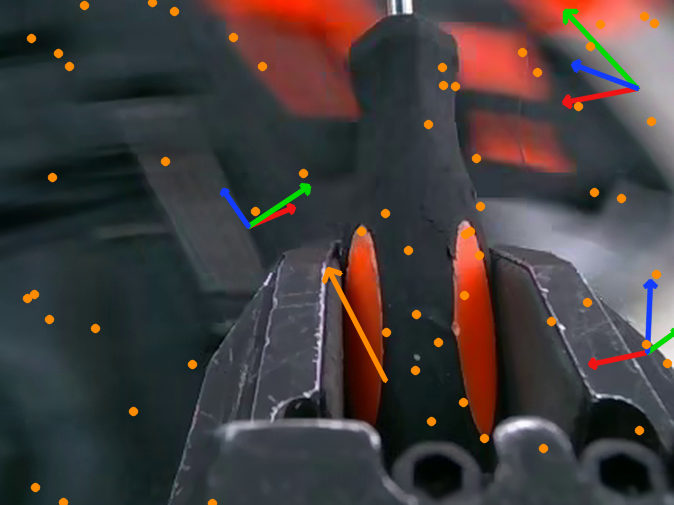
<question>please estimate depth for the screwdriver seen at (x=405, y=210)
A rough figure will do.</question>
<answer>9 centimeters</answer>
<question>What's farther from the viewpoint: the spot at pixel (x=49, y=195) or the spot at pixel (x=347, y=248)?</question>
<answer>the spot at pixel (x=49, y=195)</answer>
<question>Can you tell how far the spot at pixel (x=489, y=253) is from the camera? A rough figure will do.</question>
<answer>9 centimeters</answer>
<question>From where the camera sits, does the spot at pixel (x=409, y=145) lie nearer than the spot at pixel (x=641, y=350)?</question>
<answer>no</answer>
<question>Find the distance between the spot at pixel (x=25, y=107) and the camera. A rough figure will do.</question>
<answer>19 centimeters</answer>
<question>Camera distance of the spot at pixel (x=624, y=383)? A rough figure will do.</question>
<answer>6 centimeters</answer>
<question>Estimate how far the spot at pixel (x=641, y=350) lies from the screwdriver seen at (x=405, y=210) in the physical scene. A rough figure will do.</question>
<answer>4 centimeters</answer>
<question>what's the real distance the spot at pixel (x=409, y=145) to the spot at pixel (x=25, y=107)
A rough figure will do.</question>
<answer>15 centimeters</answer>
